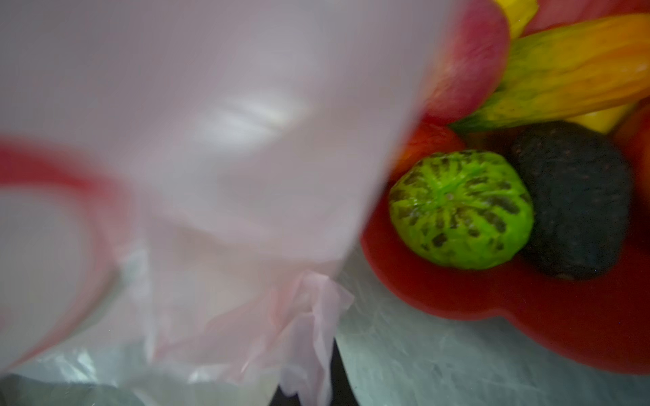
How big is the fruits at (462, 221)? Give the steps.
Real size ~ 6.0 cm
Endpoints: (455, 151), (467, 269)
Size in pixels = sqrt((467 - 455)**2 + (269 - 151)**2) = 119 px
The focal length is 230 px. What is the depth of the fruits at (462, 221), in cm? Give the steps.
Distance from the camera = focal length * real size / size in pixels = 230 * 6.0 / 119 = 11.6 cm
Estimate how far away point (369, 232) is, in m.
0.15
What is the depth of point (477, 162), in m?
0.12
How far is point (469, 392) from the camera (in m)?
0.15
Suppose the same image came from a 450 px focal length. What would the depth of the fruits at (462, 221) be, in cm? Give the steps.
Distance from the camera = focal length * real size / size in pixels = 450 * 6.0 / 119 = 22.7 cm
